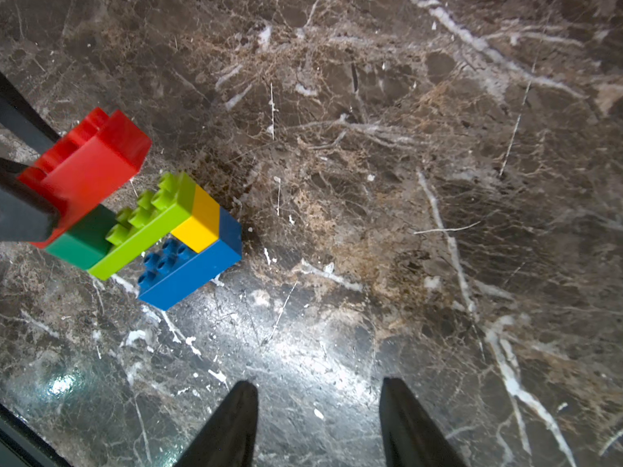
Does the extended centerline of the gripper come within 0.049 m of the long red brick @ (94, 163)? (yes/no)
=> no
Does reaching the short dark-green brick @ (80, 244) mean moving the hand left or right? Tell me briefly.
=> From what I can see, left.
vertical distance from gripper axis to the short dark-green brick @ (80, 244) (gripper frame)? Tell me briefly.
=> Just 0.027 m up.
how far forward along the approach axis is the long red brick @ (94, 163) relative to the finger tips
Tell me briefly.
=> 0.052 m ahead.
Please report the distance between the lens and the short dark-green brick @ (80, 244). Tell me briefly.
=> Roughly 0.131 m from the viewpoint.
